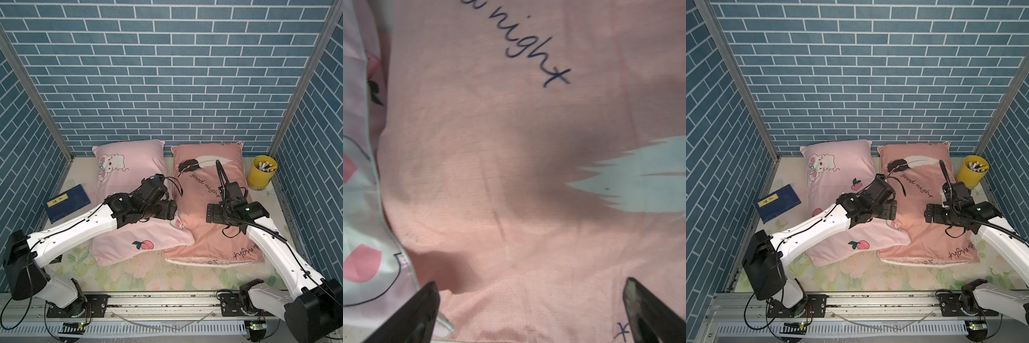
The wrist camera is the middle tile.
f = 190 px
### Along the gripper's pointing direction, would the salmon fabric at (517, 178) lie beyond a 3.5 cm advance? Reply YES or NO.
YES

